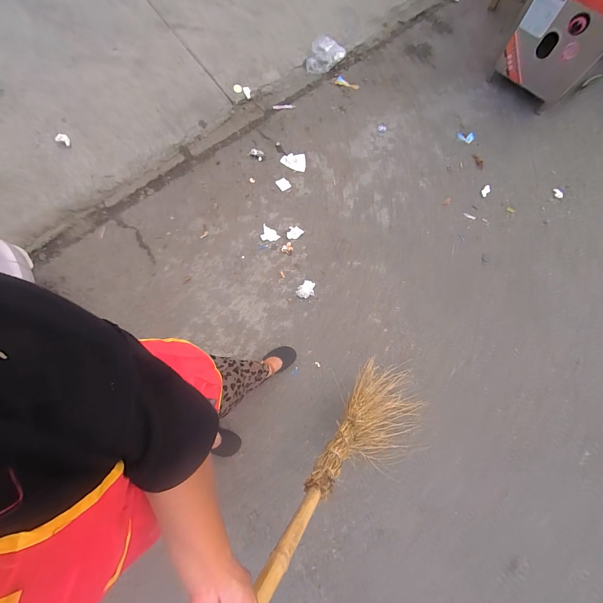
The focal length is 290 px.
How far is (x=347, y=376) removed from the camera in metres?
1.171

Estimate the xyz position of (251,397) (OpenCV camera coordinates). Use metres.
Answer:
(-0.203, 0.387, 1.163)

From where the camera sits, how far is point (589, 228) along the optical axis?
141.6 centimetres

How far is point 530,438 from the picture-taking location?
1.090 m

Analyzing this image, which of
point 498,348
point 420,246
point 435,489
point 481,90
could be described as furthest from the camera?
point 481,90

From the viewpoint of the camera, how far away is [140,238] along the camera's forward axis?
1.405 metres

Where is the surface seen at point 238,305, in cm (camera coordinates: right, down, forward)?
(-28.3, 1.8, 129.8)

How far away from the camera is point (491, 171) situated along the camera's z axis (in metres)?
1.508

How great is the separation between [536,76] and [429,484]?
2.121 metres

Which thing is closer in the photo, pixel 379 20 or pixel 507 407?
pixel 507 407

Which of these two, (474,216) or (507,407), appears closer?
(507,407)

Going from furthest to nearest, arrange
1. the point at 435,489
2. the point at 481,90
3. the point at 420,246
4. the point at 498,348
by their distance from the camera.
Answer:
the point at 481,90
the point at 420,246
the point at 498,348
the point at 435,489

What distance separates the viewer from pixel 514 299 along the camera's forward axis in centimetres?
129.1

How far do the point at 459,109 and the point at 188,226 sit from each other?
1646 mm

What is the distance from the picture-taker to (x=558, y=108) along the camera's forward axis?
161.6 cm

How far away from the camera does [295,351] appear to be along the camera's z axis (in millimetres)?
1227

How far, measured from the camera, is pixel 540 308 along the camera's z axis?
128.2 cm

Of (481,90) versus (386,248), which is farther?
(481,90)

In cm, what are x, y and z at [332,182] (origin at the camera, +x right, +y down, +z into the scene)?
(16.4, -62.9, 152.1)

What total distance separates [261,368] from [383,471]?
0.590 meters

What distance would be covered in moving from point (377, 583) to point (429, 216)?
1.495 metres

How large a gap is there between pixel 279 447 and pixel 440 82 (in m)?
2.137

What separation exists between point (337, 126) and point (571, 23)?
1.116 m
